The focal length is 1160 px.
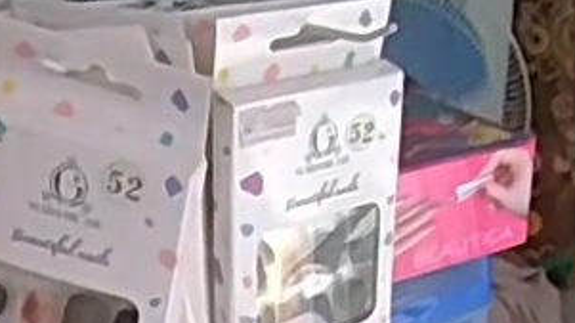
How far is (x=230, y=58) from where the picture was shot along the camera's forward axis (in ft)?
1.187

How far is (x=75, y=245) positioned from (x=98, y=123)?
0.036m

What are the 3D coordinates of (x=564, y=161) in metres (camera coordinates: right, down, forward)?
(0.611, 0.000, 2.551)

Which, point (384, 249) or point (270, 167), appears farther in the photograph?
point (384, 249)

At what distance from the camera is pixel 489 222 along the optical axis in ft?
2.180

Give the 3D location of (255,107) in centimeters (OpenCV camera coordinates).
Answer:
(-1.0, -1.6, 35.9)

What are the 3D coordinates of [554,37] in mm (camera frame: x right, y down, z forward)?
(583, -271, 2529)

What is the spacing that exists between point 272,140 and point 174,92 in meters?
0.051

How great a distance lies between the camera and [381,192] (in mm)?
403

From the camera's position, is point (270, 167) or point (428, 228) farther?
point (428, 228)

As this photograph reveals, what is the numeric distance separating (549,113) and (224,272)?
7.427 ft

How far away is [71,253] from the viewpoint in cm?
34.0

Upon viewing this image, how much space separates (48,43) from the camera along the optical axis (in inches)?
13.08

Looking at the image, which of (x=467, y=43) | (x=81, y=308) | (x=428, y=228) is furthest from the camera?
(x=467, y=43)

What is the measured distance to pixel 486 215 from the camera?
664 millimetres

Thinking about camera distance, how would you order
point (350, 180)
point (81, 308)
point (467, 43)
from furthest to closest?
point (467, 43)
point (350, 180)
point (81, 308)

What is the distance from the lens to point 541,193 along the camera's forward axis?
258.8 centimetres

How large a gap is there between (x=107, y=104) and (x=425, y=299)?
0.375m

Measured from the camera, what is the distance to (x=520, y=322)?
2.321 meters

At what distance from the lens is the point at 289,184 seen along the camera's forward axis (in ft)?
1.235

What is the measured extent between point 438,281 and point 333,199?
11.93 inches

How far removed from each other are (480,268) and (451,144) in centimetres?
7.8

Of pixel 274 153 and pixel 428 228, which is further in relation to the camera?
pixel 428 228
